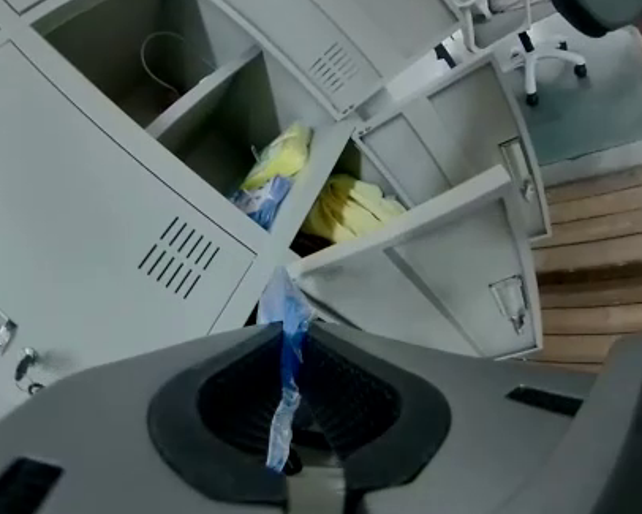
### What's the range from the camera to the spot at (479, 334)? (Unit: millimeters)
369

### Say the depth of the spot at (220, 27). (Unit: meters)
0.299

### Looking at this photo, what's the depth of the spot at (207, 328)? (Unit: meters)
0.243

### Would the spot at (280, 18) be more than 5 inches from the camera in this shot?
yes

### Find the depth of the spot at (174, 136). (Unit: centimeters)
32.6

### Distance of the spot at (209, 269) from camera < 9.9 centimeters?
no

